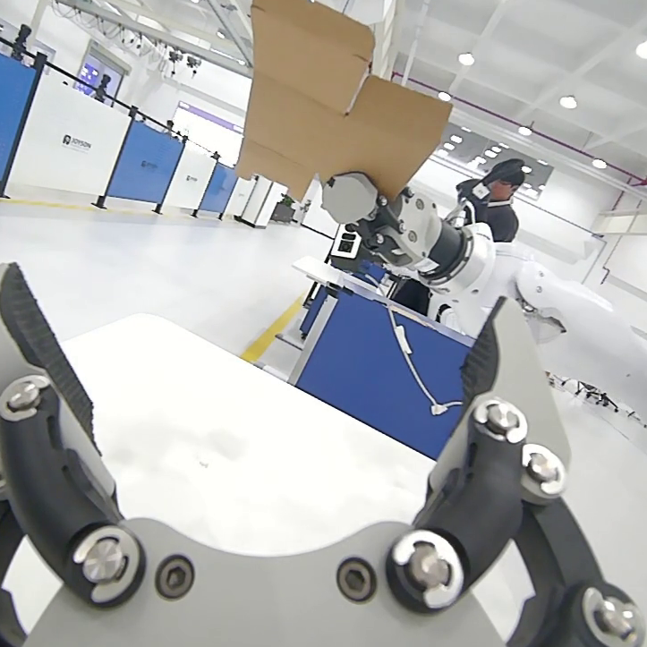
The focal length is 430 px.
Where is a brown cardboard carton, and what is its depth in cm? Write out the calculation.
Position in the image: (319, 116)
Endpoints: (253, 77), (433, 147)
Span in the image = sqrt((433 - 253)**2 + (147 - 77)**2) = 193 px
Real span ~ 14.9 cm
Depth = focal length * real span / span in the image = 430 * 14.9 / 193 = 33.2 cm
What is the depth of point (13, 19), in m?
5.60
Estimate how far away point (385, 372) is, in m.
1.19
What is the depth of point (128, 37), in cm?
602.3
